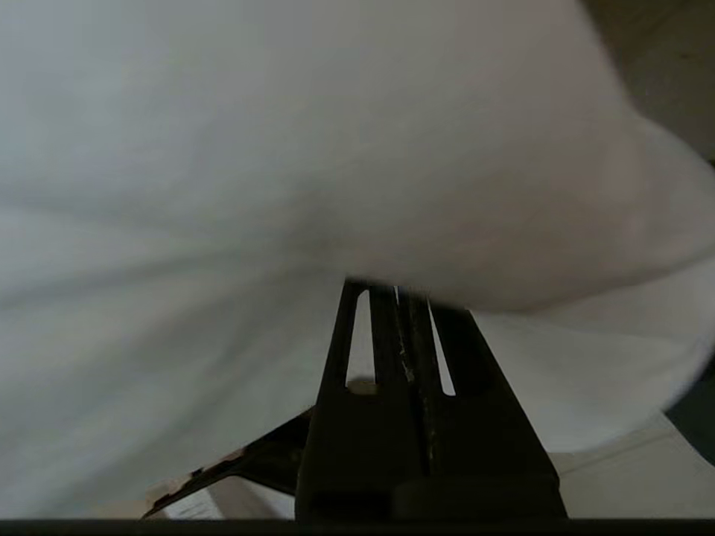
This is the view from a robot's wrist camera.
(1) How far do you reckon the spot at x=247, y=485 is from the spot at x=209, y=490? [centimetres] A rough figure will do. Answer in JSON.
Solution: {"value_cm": 7}
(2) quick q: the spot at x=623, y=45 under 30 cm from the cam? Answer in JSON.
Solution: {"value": false}
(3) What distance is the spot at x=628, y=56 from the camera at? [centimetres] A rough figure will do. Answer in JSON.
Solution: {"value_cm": 55}
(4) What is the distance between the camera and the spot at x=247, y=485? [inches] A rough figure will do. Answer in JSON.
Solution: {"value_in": 24}
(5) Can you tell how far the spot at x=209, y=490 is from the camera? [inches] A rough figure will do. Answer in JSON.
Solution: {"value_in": 25}
